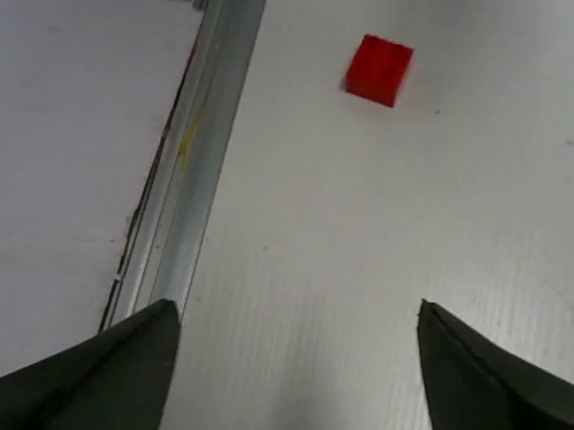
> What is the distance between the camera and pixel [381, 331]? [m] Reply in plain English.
Estimated at 0.274m.
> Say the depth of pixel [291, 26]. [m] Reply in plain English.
Looks like 0.347m.
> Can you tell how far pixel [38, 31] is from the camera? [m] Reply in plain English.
Approximately 0.360m.
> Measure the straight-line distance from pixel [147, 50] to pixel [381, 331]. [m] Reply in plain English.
~0.228m
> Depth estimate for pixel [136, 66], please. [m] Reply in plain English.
It's about 0.344m away.
